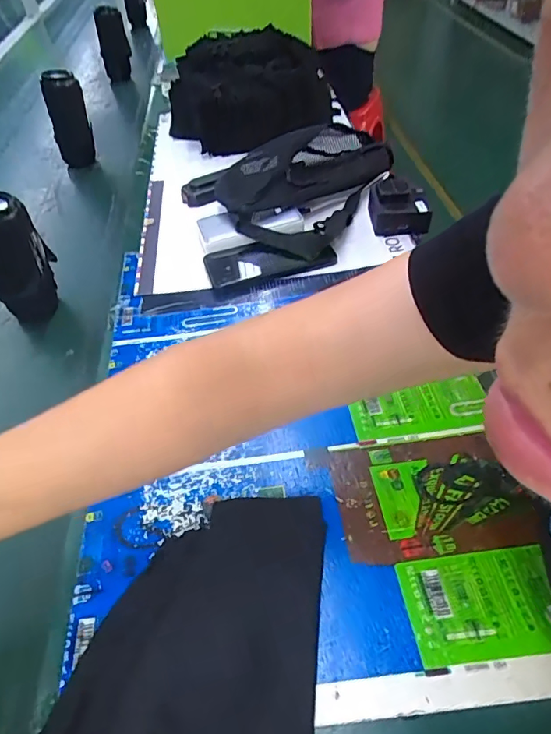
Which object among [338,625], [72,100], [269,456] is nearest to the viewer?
[338,625]

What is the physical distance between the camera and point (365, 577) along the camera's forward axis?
13.72 inches

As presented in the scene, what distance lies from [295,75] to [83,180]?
404mm

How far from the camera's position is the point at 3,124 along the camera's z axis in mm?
1034

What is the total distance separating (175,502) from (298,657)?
152 mm

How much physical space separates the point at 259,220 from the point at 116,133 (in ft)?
1.59

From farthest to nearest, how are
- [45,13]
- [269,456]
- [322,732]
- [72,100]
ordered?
[45,13], [72,100], [269,456], [322,732]

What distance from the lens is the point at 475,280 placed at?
257mm

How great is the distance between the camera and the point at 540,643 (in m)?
0.31

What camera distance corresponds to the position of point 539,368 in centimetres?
8.4

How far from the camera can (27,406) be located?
0.54 metres

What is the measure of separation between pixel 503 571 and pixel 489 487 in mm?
66

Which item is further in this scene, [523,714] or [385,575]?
[385,575]

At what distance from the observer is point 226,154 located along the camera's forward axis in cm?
81.0

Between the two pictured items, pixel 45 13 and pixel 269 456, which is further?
pixel 45 13

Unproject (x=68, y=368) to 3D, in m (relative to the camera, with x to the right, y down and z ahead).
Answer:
(-0.243, 0.002, 0.549)

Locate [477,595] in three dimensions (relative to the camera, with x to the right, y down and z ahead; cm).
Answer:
(14.0, 16.0, 33.3)

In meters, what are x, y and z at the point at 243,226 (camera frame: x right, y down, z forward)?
(-0.042, -0.183, 0.626)

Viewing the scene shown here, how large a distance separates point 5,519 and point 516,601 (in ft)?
1.10

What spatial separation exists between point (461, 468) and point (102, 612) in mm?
303

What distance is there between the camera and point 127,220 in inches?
26.08

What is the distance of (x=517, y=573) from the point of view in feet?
1.12

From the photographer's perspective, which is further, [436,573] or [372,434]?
[372,434]
